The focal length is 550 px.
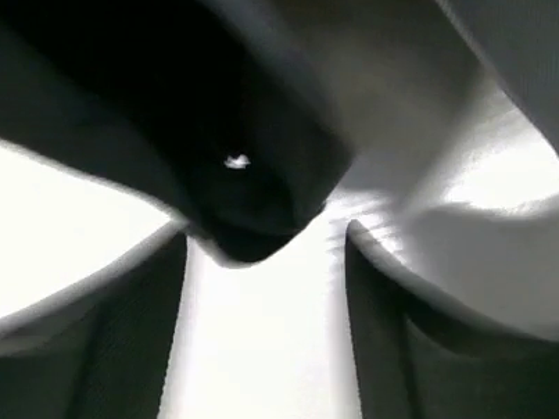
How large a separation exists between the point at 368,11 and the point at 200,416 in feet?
0.594

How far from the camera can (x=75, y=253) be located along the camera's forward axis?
30.0 centimetres

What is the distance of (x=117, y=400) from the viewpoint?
0.078 m

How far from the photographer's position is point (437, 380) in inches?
1.82

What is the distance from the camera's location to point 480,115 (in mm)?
164

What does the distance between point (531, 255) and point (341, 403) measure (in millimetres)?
85

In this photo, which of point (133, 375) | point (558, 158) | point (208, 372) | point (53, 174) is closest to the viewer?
point (133, 375)

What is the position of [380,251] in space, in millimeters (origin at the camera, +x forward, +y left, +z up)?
(187, -34, -14)

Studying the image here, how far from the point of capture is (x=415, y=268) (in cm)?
18.0

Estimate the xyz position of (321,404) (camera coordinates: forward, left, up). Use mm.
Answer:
(204, -15, -71)

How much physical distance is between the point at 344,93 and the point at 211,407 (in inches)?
5.65

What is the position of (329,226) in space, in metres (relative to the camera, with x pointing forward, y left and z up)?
(0.199, -0.018, -0.006)

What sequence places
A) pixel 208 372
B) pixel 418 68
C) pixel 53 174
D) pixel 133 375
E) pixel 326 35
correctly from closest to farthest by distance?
pixel 133 375, pixel 418 68, pixel 326 35, pixel 208 372, pixel 53 174

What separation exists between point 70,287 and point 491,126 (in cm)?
23.9

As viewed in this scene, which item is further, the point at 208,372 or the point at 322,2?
the point at 208,372

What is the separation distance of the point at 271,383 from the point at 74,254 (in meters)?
0.144

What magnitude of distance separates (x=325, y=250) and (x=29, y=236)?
211 millimetres

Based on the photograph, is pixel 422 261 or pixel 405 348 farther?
pixel 422 261

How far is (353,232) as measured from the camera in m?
0.193

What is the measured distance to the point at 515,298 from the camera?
16.1 cm

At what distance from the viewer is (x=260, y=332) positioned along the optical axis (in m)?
0.222

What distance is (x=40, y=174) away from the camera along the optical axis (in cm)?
32.2

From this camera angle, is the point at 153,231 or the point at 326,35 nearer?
the point at 326,35
